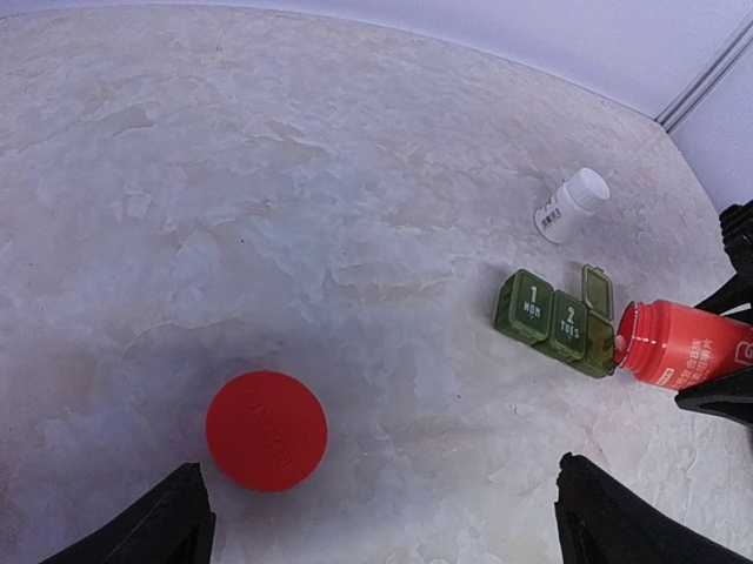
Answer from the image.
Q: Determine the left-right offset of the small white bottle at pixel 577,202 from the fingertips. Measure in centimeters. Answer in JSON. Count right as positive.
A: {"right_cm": 14.1}
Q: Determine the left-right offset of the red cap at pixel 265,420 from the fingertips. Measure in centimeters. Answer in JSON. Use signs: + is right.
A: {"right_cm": -4.7}
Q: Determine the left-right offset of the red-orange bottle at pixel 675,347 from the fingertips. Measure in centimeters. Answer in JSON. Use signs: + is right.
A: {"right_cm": 16.4}
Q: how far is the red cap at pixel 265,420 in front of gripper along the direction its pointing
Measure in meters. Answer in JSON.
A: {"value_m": 0.057}
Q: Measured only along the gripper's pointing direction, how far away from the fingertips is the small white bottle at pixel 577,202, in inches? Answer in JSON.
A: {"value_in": 8.0}
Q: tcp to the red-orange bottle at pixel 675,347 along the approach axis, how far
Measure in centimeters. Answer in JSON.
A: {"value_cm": 8.9}
